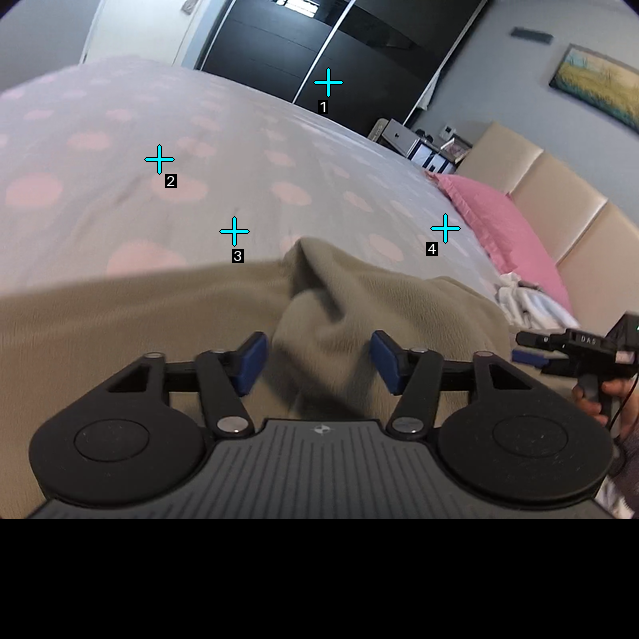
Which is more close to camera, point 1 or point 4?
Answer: point 4
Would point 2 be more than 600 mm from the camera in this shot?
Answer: no
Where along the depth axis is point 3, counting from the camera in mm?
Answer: 327 mm
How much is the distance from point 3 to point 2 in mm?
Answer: 175 mm
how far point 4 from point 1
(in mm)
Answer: 1745 mm
